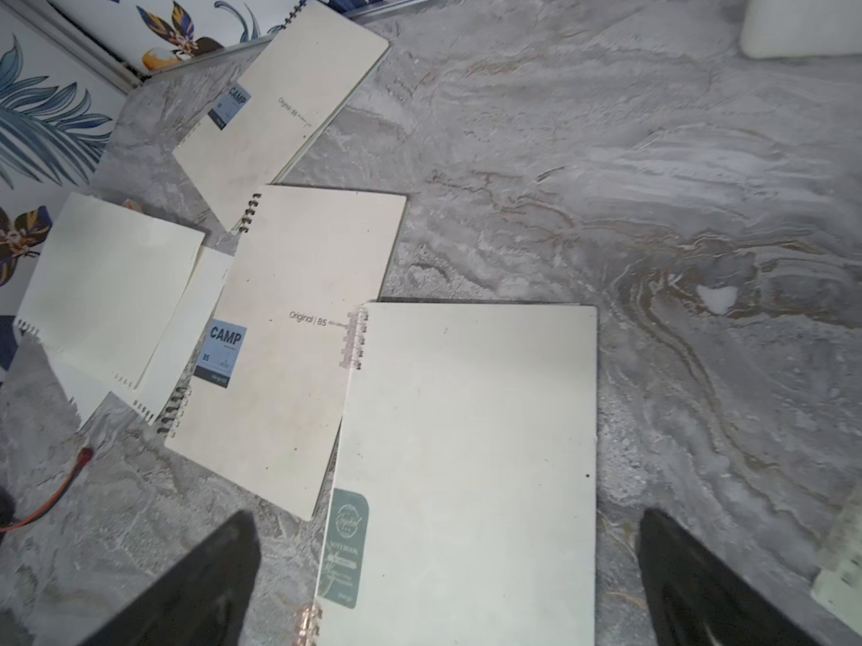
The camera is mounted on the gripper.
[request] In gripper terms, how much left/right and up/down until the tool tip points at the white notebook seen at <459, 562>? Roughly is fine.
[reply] right 0 cm; down 16 cm
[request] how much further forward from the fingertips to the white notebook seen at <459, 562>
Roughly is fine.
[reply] 10 cm
